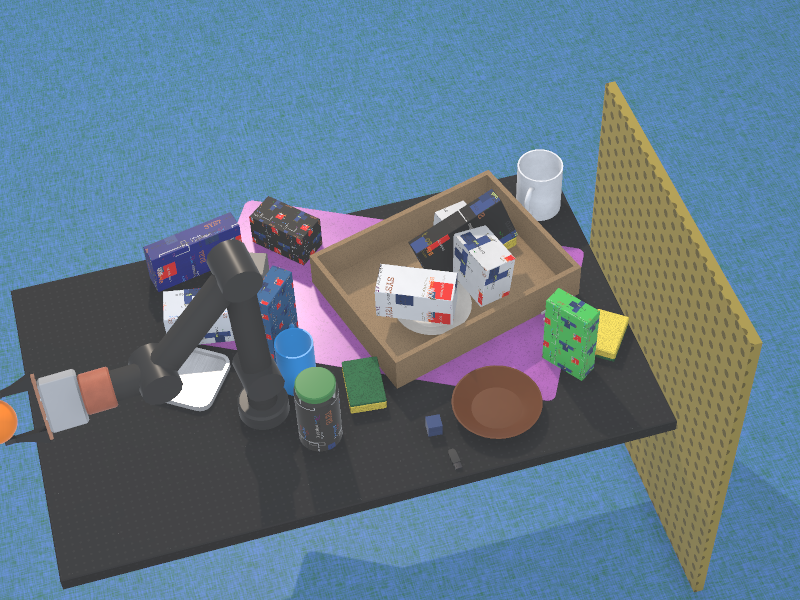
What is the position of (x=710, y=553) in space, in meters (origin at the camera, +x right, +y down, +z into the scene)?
(0.618, 0.504, 3.123)

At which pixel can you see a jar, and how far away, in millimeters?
(317, 409), 2609 millimeters

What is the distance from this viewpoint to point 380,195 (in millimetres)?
3982

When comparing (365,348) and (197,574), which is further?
(197,574)

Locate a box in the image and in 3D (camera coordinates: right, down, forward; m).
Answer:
(462, 220), at (0.113, -0.144, 2.838)

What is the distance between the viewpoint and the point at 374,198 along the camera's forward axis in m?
3.976

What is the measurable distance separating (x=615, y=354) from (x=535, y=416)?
0.663 feet

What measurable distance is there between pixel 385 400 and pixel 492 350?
0.231m

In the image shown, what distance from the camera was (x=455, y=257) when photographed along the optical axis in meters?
2.865

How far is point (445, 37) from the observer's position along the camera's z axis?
4.365 metres

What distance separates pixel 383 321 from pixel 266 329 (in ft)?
0.828

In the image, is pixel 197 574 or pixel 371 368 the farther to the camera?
pixel 197 574

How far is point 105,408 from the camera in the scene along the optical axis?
2.501 m

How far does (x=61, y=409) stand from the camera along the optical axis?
2.491m

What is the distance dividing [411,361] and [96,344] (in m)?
0.589

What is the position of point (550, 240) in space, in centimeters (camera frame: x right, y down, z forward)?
(27.9, -11.0, 290.8)

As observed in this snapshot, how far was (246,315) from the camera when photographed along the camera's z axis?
8.279ft

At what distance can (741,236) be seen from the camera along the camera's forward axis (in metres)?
3.859

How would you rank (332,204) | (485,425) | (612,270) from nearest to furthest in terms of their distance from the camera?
(485,425)
(612,270)
(332,204)
